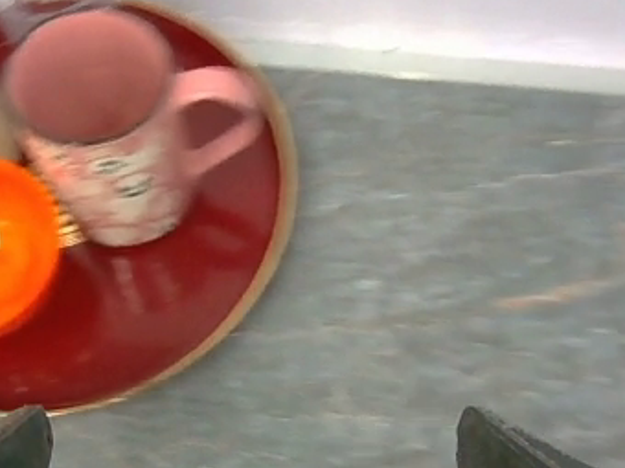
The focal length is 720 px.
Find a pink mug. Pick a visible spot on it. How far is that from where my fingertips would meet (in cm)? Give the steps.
Where the fingertips would meet: pixel (252, 423), depth ≈ 14.9 cm
Pink mug: pixel (94, 90), depth ≈ 36.5 cm
Ahead = object depth − fingertip depth = 36.5 − 14.9 = 21.6 cm
Right of the fingertips ≈ -8.3 cm
Down from the fingertips ≈ -13.9 cm
Total distance = √(ahead² + right² + down²) = √(21.6² + (-8.3)² + (-13.9)²) = 27.0 cm
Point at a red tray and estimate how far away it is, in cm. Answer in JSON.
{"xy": [131, 316], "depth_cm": 43.9}
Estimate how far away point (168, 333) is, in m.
0.434
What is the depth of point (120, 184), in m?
0.382
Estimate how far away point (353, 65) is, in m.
0.515
